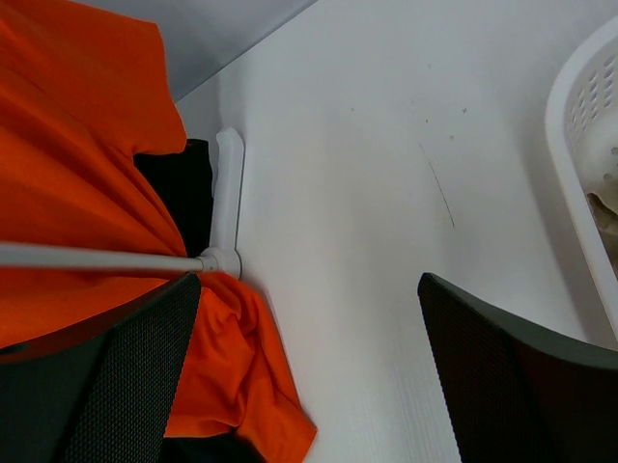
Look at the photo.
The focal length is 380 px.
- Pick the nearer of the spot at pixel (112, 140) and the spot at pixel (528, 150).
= spot at pixel (528, 150)
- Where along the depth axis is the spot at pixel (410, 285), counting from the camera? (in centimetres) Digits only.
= 35.2
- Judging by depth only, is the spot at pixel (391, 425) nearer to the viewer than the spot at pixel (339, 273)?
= yes
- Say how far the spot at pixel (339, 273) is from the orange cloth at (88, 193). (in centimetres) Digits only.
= 25.5
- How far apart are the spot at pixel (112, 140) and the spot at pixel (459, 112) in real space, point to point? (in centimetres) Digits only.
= 34.3
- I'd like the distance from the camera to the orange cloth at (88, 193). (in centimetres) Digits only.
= 34.9
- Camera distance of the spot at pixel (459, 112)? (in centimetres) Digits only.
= 35.1
